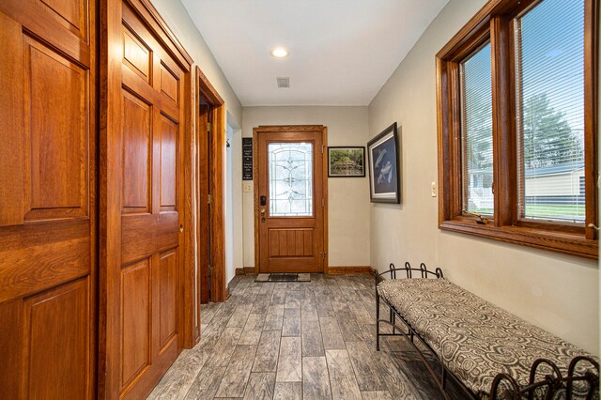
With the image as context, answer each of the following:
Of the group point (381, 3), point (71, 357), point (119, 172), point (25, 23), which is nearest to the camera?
point (25, 23)

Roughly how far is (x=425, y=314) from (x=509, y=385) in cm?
52

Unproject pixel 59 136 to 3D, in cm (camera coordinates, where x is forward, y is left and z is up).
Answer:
(102, 85, 22)

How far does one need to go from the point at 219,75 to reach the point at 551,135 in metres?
2.78

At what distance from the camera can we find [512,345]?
111cm

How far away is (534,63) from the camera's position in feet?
4.78

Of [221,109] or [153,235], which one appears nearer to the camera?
[153,235]

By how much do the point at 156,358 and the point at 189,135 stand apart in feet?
4.79

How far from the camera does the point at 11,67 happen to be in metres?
0.84

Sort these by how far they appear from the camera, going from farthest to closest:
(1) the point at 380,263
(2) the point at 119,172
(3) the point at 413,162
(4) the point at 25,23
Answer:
(1) the point at 380,263 → (3) the point at 413,162 → (2) the point at 119,172 → (4) the point at 25,23

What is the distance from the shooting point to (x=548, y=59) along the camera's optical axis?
1.37 meters

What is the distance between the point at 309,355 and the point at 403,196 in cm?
176

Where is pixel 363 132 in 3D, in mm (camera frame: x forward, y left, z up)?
(4266, -935, 991)

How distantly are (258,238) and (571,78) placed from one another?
3.64 m

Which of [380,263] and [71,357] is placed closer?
[71,357]

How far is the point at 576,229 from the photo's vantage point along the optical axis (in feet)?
4.09

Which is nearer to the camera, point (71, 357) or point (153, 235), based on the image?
point (71, 357)

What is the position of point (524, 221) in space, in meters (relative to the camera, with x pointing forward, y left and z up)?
(1.54, -1.19, -0.11)

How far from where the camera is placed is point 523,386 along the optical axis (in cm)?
91

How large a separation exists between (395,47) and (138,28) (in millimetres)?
2149

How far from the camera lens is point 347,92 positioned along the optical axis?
377cm

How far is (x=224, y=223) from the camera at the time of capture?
126 inches

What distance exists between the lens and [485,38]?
1795 millimetres
